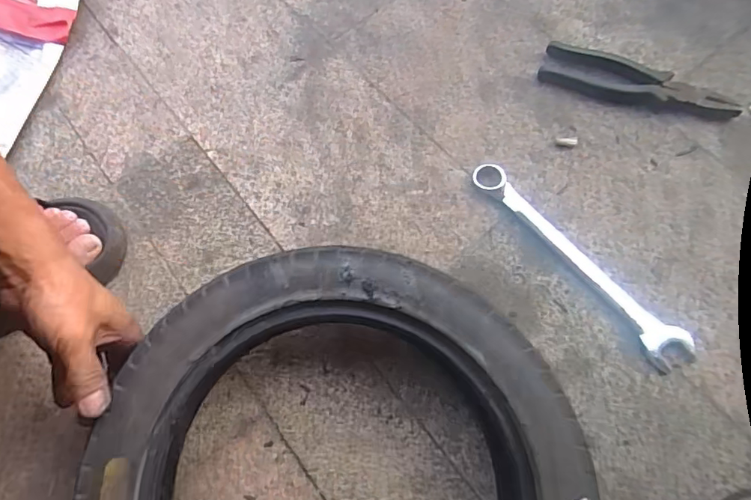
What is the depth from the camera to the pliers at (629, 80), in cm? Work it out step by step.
Edges: (544, 59), (741, 115)
Physical span parallel to the image plane ≈ 22.2 cm
Span in the image = √((741 − 544)² + (115 − 59)²) = 205 px
Focal length ≈ 510 px
Depth = focal length × physical span / span in the image = 510 × 22.2 / 205 = 55.2 cm
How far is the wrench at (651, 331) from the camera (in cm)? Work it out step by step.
Edges: (485, 164), (686, 364)
Physical span parallel to the image plane ≈ 27.0 cm
Span in the image = √((686 − 485)² + (364 − 164)²) = 284 px
Depth = focal length × physical span / span in the image = 510 × 27.0 / 284 = 48.5 cm
